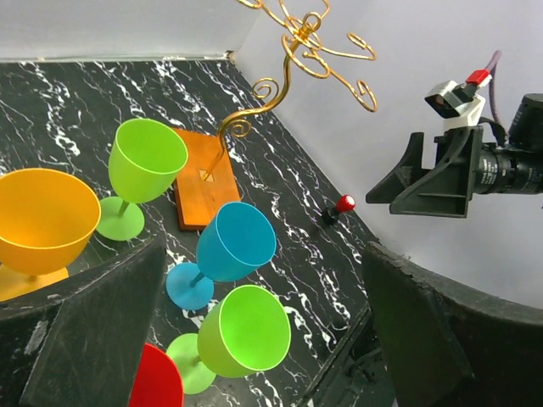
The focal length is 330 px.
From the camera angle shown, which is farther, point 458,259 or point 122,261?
point 458,259

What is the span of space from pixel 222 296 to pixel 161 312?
98 mm

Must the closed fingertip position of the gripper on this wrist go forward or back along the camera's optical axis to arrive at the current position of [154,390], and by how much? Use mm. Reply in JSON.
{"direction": "forward", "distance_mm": 133}

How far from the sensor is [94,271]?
10.2 centimetres

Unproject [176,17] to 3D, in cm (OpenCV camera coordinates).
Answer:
(-19.7, -41.7, 72.9)

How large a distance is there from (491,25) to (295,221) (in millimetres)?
518

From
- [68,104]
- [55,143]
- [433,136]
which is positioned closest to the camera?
[55,143]

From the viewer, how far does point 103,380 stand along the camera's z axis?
95mm

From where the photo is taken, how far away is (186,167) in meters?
0.592

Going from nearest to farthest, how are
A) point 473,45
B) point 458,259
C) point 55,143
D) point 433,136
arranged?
point 55,143
point 473,45
point 433,136
point 458,259

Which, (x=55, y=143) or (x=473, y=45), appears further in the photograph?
(x=473, y=45)

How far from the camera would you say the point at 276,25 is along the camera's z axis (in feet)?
2.900

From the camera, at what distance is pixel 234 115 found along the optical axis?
49.6cm

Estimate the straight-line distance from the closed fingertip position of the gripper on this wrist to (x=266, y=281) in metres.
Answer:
0.443

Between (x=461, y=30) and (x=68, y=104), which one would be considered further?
(x=461, y=30)

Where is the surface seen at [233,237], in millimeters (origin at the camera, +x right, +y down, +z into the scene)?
(-41, 42, 439)

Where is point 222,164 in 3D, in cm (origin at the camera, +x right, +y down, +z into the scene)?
(-8.3, -8.1, 64.8)

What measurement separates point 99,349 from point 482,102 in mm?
454

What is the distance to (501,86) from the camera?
626 mm

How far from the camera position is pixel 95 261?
43.8 cm

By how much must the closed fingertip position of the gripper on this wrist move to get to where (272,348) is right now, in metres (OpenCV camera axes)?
(0.010, 0.130, 0.196)

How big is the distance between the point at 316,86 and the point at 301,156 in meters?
0.185

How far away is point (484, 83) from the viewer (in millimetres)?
386

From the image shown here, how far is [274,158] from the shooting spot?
31.09 inches

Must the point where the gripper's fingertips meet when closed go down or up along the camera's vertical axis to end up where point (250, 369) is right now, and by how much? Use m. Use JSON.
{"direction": "down", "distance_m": 0.129}

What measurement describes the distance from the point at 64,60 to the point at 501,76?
815mm

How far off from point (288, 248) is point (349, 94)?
425 mm
